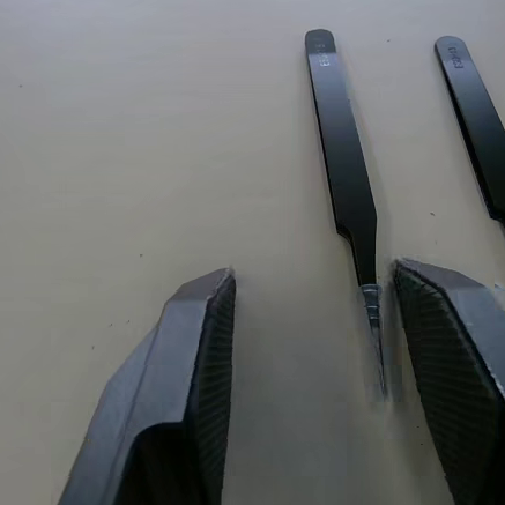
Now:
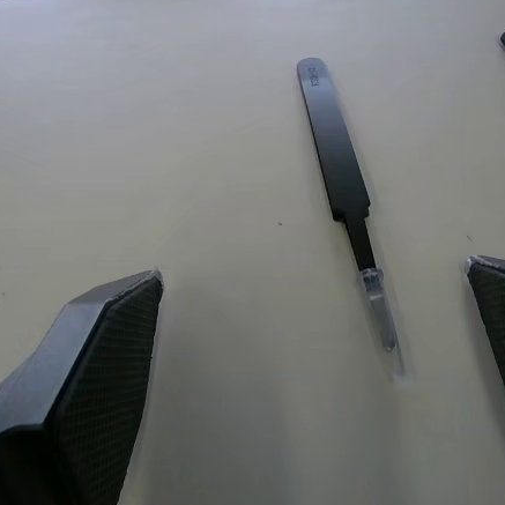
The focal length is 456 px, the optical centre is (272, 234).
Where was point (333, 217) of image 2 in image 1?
moved
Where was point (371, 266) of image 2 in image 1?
moved
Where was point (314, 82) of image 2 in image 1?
moved
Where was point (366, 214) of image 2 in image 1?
moved
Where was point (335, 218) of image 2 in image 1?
moved
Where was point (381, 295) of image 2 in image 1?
moved
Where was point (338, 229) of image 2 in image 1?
moved
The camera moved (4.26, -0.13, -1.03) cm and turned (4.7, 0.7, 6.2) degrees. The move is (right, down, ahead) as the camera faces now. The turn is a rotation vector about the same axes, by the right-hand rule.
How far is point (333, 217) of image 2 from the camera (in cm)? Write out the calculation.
Match in image 1: it moved, so can't triangulate
Depth by eye ≈ 11.8 cm
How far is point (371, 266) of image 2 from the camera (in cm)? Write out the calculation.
Match in image 1: it moved, so can't triangulate
Depth by eye ≈ 10.8 cm
